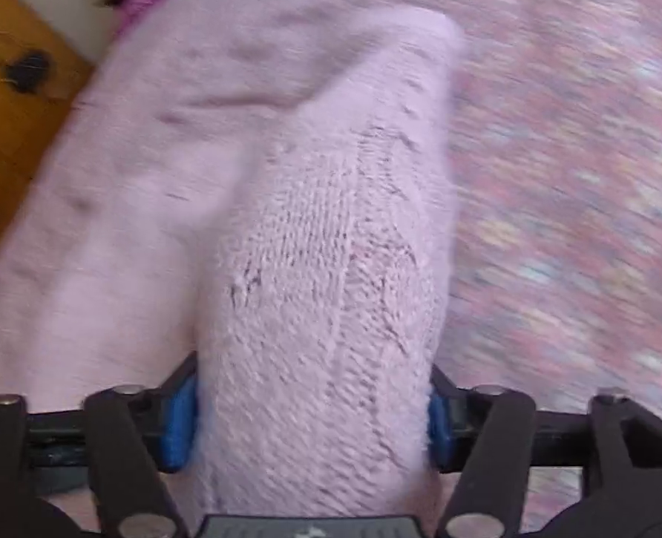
what is distance of the surface at (x=175, y=47) to the camera
=> about 83.0 cm
So how far away from us is the surface at (x=588, y=60) in this picture?
=> about 21.6 cm
camera to the surface at (x=325, y=401) distance pls
=> about 10.7 cm
depth from camera for the surface at (x=478, y=322)
=> about 19.4 cm
